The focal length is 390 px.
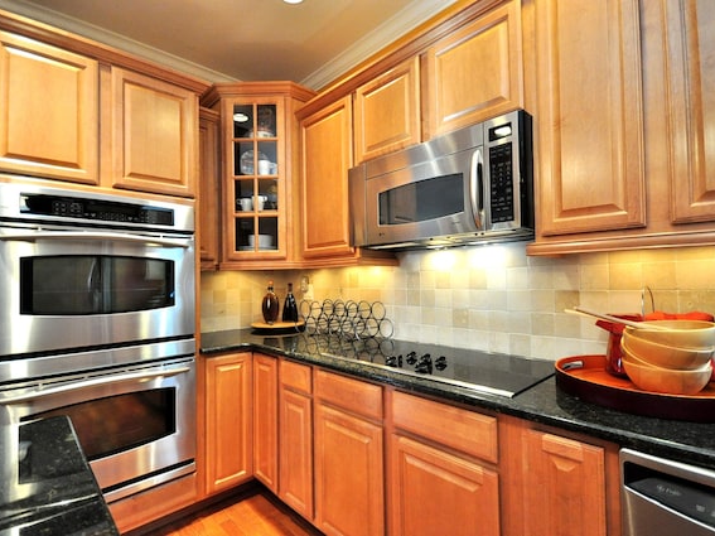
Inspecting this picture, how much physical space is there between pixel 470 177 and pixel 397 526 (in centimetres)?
136

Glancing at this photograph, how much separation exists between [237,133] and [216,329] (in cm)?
135

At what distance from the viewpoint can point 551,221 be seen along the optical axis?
134 centimetres

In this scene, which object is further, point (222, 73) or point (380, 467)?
point (222, 73)

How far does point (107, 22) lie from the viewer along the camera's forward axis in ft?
7.59

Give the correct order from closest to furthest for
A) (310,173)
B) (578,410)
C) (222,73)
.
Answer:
(578,410), (310,173), (222,73)

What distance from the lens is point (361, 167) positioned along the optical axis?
6.65ft

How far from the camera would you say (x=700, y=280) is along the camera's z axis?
1.26 meters

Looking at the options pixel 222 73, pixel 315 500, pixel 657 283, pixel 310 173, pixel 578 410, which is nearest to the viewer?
pixel 578 410

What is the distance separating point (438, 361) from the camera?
1.69 meters

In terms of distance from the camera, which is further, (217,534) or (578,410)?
(217,534)

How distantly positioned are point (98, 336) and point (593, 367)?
2.12 meters

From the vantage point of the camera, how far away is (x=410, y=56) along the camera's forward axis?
5.90 feet

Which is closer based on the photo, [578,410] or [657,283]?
[578,410]

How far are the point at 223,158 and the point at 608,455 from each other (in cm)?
246

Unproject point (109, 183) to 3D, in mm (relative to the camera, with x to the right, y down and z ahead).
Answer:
(-1211, -414, 1957)

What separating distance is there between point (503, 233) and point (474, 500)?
958 millimetres

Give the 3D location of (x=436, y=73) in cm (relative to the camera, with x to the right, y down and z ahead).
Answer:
(35, -86, 170)

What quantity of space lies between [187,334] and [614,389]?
76.9 inches

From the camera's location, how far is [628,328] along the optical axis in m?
1.09

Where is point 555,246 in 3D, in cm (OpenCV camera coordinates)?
(70, -8, 134)

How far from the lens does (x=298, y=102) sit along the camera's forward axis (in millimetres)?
2549

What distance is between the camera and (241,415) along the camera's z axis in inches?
88.9
